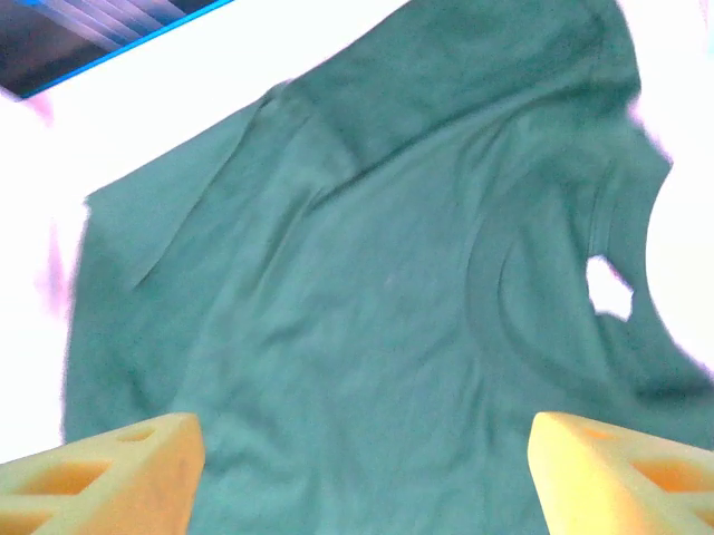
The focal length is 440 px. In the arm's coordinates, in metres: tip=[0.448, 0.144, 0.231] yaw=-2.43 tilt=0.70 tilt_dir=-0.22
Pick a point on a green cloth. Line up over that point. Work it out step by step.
Green cloth: at (343, 278)
Going straight down, the gripper lands at: (513, 346)
Gap right in the image ≈ -0.128 m
Gap up in the image ≈ 0.051 m
Image right, in the arm's axes = (cos(yaw), sin(yaw)) = (cos(-2.43), sin(-2.43)) = (-0.757, -0.653)
Image up, in the arm's axes = (-sin(yaw), cos(yaw)) = (0.653, -0.757)
Move = gap right × image right + gap up × image up = -0.128 × (-0.757, -0.653) + 0.051 × (0.653, -0.757) = (0.130, 0.045) m
Target = tip + move = (0.448, 0.144) + (0.130, 0.045) = (0.578, 0.189) m
Distance to move = √(0.130² + 0.045²) = 0.138 m
Lined up before the move (within 0.02 m)? 0.138 ≥ 0.02, so no
